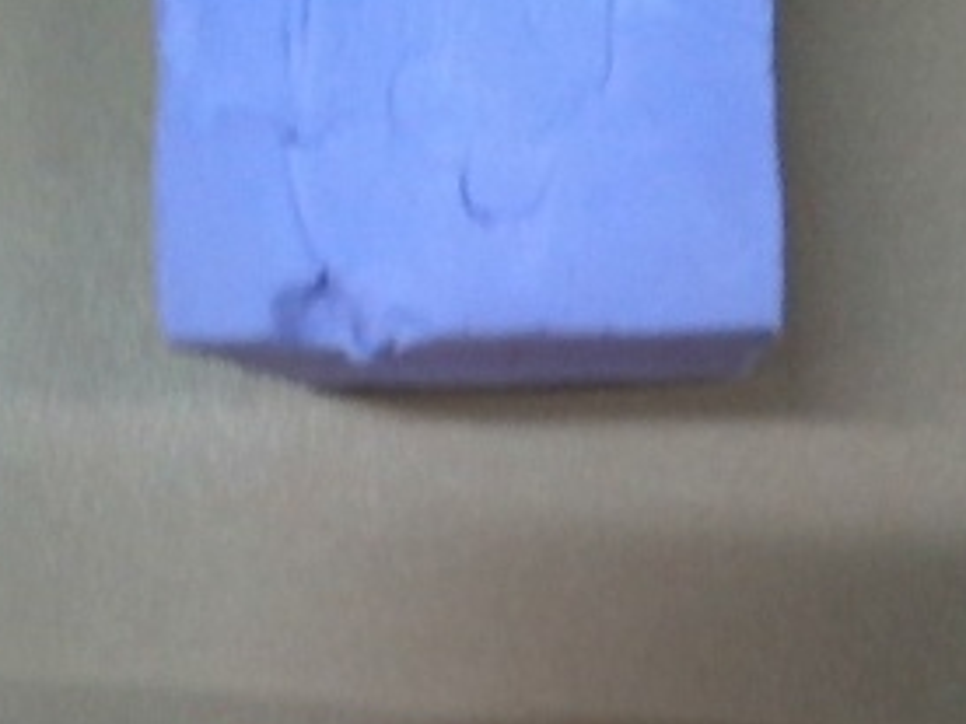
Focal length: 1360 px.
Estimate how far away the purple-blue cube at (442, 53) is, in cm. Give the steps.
Real size ≈ 6.0 cm
Opposite edges: (157, 65), (776, 41)
Size in pixels = √((776 - 157)² + (65 - 41)²) = 619 px
Distance = focal length · real size / size in pixels = 1360 · 6.0 / 619 = 13.2 cm
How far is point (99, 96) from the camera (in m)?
0.192
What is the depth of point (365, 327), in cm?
13.5
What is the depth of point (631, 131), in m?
0.131
